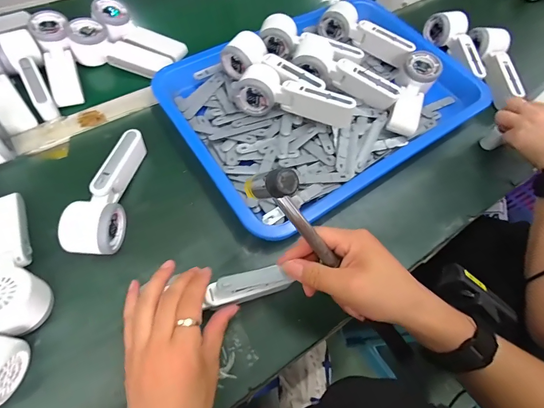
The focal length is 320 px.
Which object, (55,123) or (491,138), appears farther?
(491,138)

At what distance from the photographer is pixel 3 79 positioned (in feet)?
1.485

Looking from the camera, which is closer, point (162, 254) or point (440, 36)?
point (162, 254)

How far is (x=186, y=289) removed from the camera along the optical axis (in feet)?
0.971

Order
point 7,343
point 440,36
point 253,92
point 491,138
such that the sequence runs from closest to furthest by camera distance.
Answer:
1. point 7,343
2. point 253,92
3. point 491,138
4. point 440,36

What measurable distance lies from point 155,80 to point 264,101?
17.1 centimetres

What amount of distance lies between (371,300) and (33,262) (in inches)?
14.38

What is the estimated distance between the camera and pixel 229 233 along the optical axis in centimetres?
41.6

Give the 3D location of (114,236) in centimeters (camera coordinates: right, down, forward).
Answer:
(-18.8, 3.8, 37.2)

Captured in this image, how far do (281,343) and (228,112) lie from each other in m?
0.319

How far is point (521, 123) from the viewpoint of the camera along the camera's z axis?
0.442 metres

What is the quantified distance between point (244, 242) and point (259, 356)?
130mm

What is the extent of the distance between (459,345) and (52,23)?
694 mm

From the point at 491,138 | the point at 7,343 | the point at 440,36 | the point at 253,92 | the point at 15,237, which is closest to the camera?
the point at 7,343

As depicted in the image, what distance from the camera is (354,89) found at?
0.491 m

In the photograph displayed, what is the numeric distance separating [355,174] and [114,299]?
0.339 m

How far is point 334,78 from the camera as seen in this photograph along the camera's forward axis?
0.494m

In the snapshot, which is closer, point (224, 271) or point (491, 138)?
point (224, 271)

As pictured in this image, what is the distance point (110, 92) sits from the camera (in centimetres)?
55.5

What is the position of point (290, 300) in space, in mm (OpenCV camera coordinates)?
(21, 112, 379)

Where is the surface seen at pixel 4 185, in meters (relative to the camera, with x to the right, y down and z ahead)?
(-0.351, -0.025, 0.401)

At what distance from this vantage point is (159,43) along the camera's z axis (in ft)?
1.739

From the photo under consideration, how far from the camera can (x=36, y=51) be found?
47.4 centimetres
